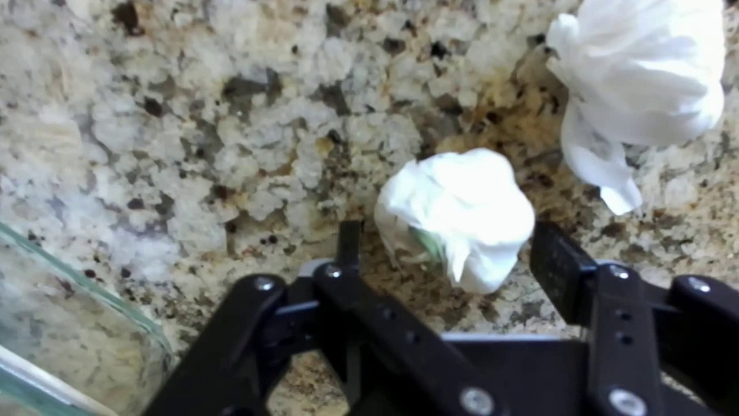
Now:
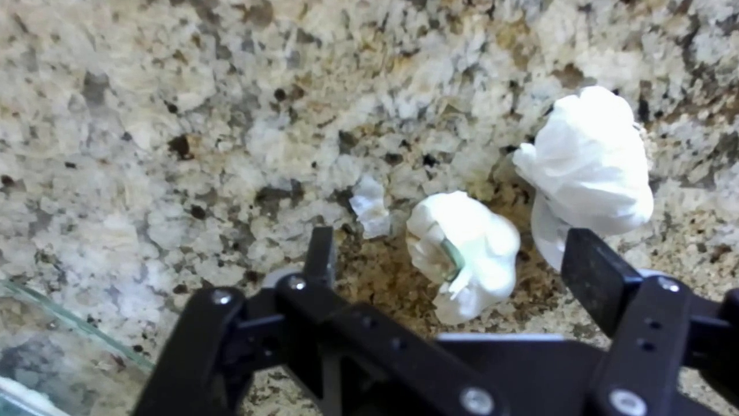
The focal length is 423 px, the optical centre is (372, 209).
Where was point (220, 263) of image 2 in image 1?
[182, 174]
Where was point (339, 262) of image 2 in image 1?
[325, 179]
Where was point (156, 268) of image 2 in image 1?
[106, 177]
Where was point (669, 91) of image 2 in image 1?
out of view
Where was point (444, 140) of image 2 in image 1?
[459, 23]
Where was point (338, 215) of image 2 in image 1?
[323, 118]
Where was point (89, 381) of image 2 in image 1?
[36, 309]
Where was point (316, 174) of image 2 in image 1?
[297, 63]
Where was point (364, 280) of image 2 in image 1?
[353, 203]
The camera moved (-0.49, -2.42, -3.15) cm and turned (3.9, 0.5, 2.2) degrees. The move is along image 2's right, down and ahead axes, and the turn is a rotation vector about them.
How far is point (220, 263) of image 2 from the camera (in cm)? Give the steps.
Match in image 1: (182, 174)
Lens distortion: small
With the camera's turn undone = (182, 174) rotated by (-3.9, -0.5, -2.2) degrees = (177, 210)
Parallax in y = 210 - 263 = -53 px
Pixels from centre = 210 - 209 = 1 px
Depth = (focal length · move down - pixels from centre · move ahead) / parallax = (423 · (-2.42) - 1 · (-3.15)) / (-53) = (-1023.66 - (-3.15)) / (-53) = -1020.51 / (-53) = 19.3 cm
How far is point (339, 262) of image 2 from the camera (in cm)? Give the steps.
Match in image 1: (325, 179)
Lens distortion: small
With the camera's turn undone = (325, 179) rotated by (-3.9, -0.5, -2.2) degrees = (321, 210)
Parallax in y = 210 - 262 = -52 px
Pixels from centre = 210 - 209 = 1 px
Depth = (focal length · move down - pixels from centre · move ahead) / parallax = (423 · (-2.42) - 1 · (-3.15)) / (-52) = (-1023.66 - (-3.15)) / (-52) = -1020.51 / (-52) = 19.6 cm
